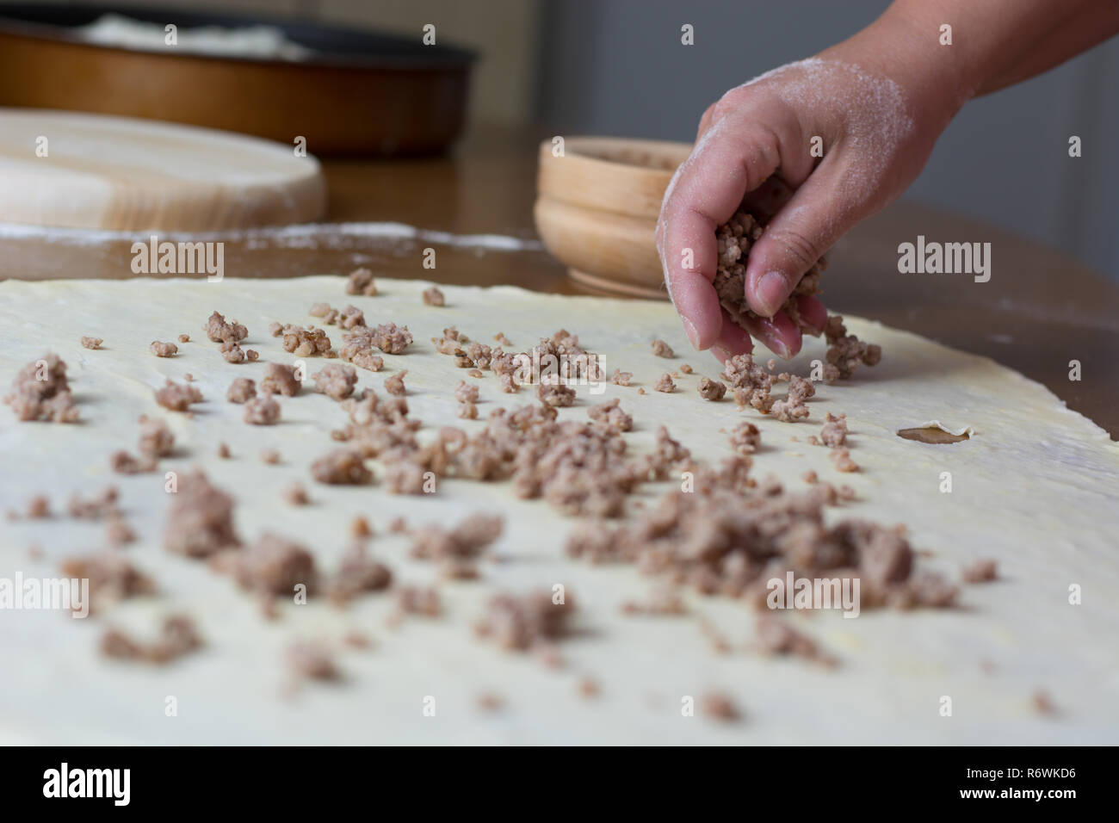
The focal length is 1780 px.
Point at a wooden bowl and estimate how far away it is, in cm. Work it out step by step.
Position in the image: (607, 209)
Opposite edges: (601, 137), (612, 293)
Apparent size = sqrt((612 - 601)^2 + (293 - 137)^2) = 156 px
Real size: about 8.0 cm
Depth = focal length * real size / apparent size = 1780 * 8.0 / 156 = 91.3 cm
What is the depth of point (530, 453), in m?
0.62
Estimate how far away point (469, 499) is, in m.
0.60
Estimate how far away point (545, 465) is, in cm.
61.4
